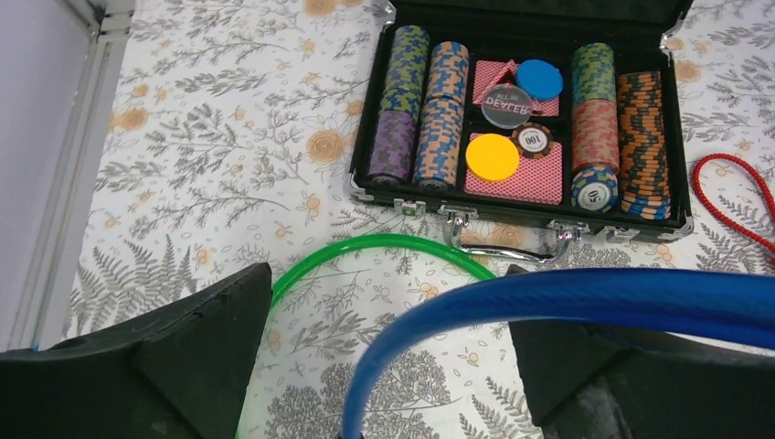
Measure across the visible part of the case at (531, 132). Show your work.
Physical size ≈ 30.1 cm
Opposite edges: (358, 132), (681, 132)
Size in the image = 681 - 358 = 323 px
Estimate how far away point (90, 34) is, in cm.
51.7
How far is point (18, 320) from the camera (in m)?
0.376
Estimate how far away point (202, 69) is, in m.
0.456
